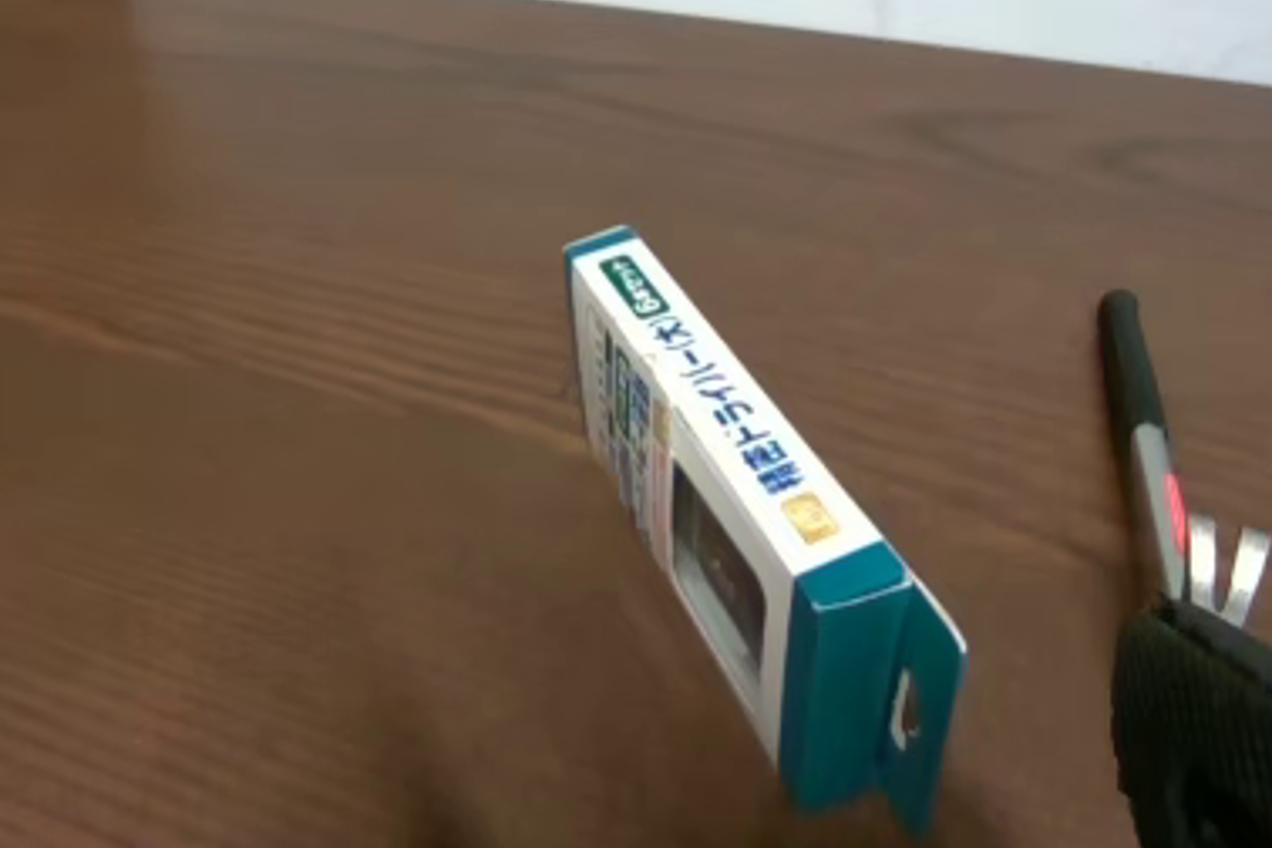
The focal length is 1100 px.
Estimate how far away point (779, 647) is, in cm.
22.4
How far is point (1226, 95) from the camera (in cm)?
54.3
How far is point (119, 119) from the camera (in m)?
0.53
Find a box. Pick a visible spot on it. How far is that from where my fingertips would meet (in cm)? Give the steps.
Where the fingertips would meet: pixel (561, 660), depth ≈ 9.5 cm
Box: pixel (829, 630), depth ≈ 20.7 cm
Ahead = object depth - fingertip depth = 20.7 - 9.5 = 11.2 cm
Right of the fingertips ≈ 5.0 cm
Down from the fingertips ≈ 3.4 cm
Total distance = sqrt(ahead^2 + right^2 + down^2) = sqrt(11.2^2 + 5.0^2 + 3.4^2) = 12.7 cm
